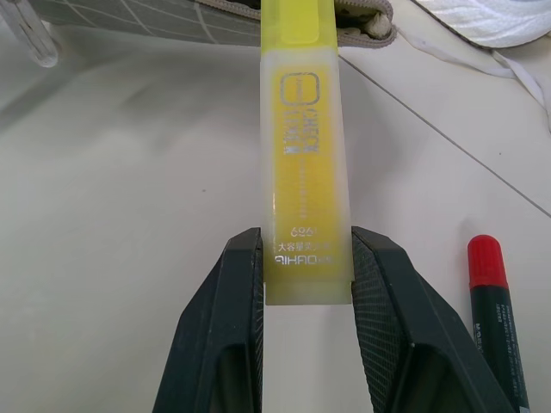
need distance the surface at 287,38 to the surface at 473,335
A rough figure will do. 167 millimeters
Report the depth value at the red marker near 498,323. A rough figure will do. 163 millimeters
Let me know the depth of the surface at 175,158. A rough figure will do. 191 millimeters
